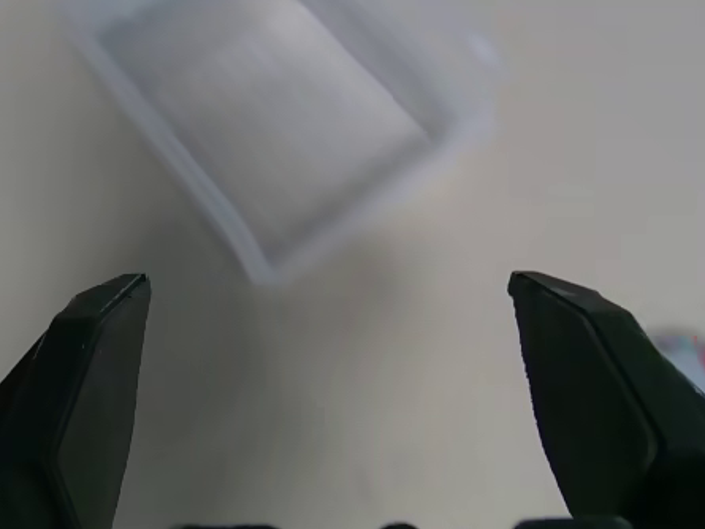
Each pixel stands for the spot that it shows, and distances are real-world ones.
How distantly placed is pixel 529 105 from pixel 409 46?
53mm

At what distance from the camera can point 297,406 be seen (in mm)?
202

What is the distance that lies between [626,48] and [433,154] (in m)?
0.100

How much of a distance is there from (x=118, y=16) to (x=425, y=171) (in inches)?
5.53

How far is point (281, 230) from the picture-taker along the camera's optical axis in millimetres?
222

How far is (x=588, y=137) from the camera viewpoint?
25.3 centimetres

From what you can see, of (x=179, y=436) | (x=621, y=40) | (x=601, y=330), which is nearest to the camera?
(x=601, y=330)

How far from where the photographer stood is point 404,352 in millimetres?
213

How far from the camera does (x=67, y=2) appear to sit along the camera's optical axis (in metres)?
0.246

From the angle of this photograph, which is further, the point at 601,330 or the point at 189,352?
the point at 189,352

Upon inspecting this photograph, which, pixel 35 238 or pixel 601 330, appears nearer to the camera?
pixel 601 330

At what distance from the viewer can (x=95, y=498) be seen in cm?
8.7

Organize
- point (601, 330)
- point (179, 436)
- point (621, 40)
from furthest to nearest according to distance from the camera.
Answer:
point (621, 40) → point (179, 436) → point (601, 330)

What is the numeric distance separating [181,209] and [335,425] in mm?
92

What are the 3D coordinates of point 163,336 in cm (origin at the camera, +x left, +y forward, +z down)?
(6.3, 20.4, 2.4)

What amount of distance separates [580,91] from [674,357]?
0.356 ft

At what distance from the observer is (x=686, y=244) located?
0.241 metres

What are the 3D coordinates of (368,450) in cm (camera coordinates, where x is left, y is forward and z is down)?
(-0.5, 20.0, 5.9)

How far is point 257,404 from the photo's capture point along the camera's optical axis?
0.658ft

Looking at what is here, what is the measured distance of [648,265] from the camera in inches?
9.31

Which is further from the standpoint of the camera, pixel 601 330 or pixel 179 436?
pixel 179 436

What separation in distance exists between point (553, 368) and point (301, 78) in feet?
0.562

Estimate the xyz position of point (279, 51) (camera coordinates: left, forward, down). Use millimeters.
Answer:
(30, 250, -86)
